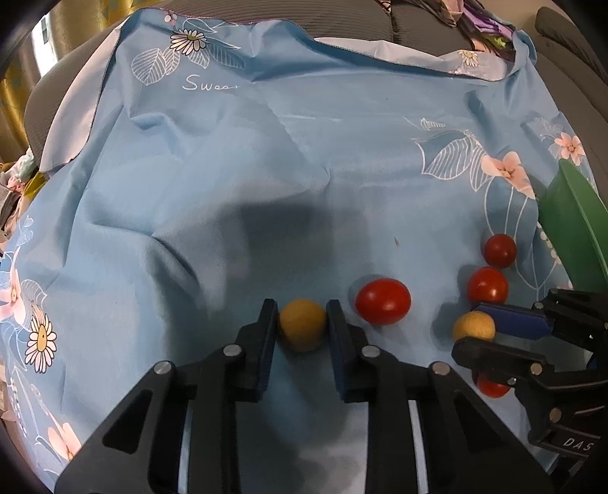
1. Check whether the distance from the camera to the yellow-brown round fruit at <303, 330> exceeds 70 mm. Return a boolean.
True
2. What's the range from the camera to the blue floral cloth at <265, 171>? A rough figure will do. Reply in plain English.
The range from the camera to the blue floral cloth at <265, 171> is 130 mm.
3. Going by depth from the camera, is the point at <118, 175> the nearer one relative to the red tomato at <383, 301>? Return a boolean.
False
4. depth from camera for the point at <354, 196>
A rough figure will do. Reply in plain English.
The point at <354, 196> appears at a camera distance of 144 mm.
